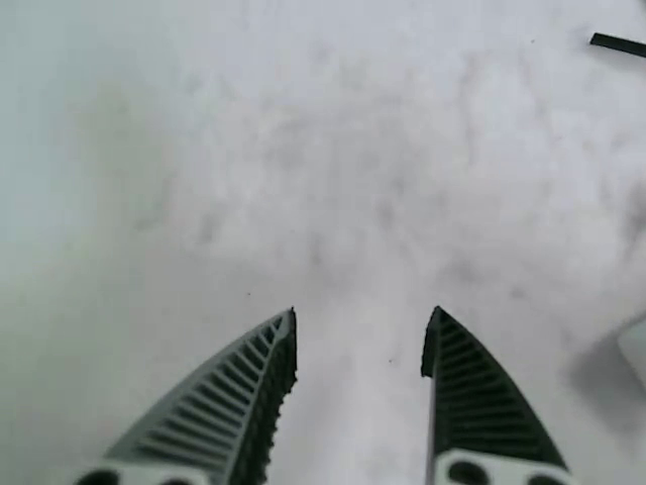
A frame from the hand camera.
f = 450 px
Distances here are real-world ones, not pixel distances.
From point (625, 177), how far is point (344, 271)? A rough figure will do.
10cm
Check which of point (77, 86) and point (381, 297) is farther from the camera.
Point (77, 86), I'd say.
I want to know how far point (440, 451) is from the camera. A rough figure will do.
Roughly 9cm.
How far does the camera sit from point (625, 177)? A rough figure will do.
16cm or so.
